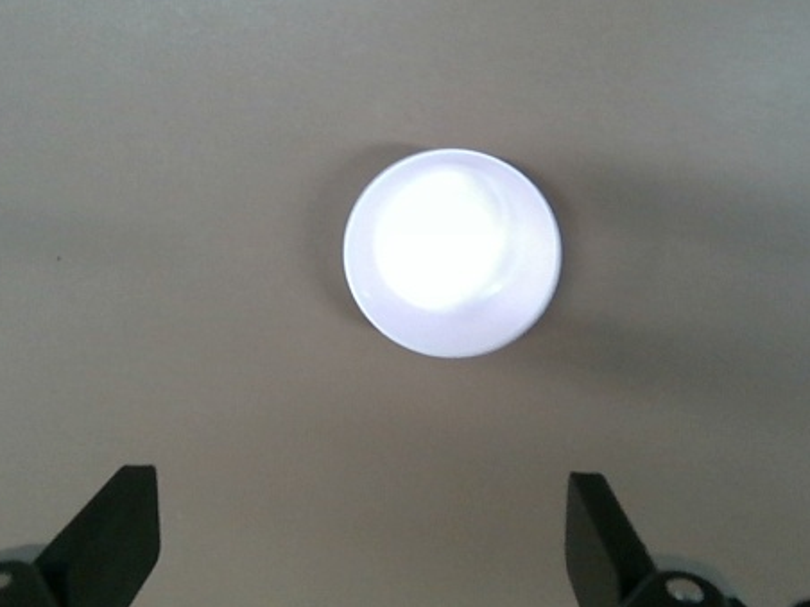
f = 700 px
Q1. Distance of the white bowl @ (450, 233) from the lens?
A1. approximately 42.6 cm

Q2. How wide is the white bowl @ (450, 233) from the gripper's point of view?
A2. approximately 12.4 cm

